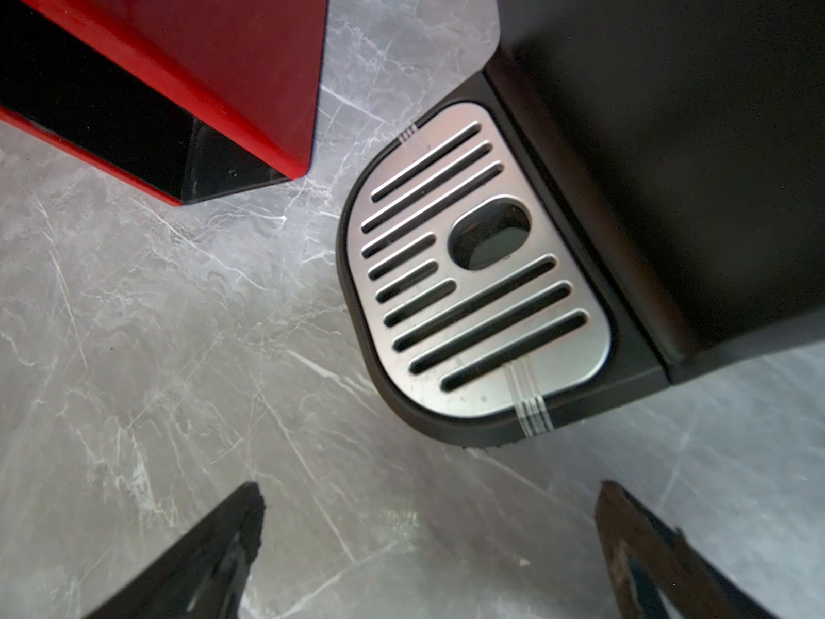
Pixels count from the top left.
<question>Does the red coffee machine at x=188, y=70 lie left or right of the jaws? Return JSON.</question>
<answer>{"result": "left"}</answer>
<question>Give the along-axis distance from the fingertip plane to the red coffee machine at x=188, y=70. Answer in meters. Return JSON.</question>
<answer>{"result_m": 0.090}</answer>
